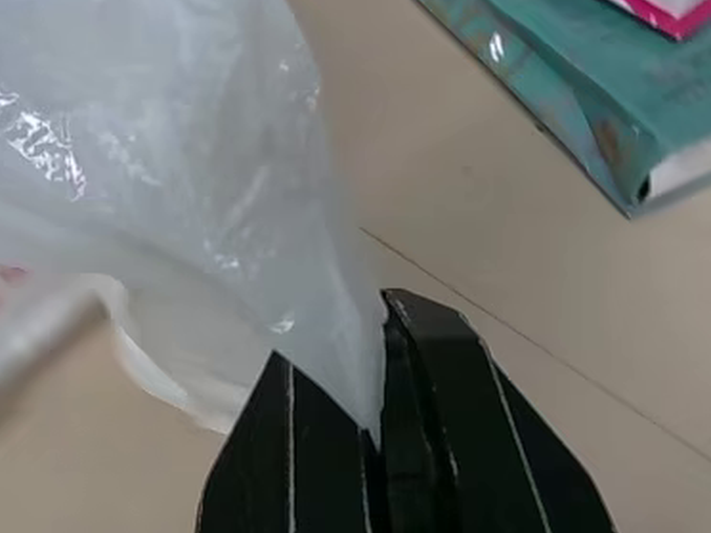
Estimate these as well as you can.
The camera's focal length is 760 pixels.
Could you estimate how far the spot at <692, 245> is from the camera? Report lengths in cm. Roughly 22.5 centimeters
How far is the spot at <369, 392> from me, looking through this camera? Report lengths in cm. Roughly 7.0 centimeters
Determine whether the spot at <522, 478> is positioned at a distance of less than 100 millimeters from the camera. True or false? True
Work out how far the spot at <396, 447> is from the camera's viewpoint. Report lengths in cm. Roughly 6.7 centimeters
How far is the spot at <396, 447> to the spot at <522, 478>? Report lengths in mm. Roughly 11 millimeters
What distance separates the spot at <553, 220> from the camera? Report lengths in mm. Roughly 225 millimeters
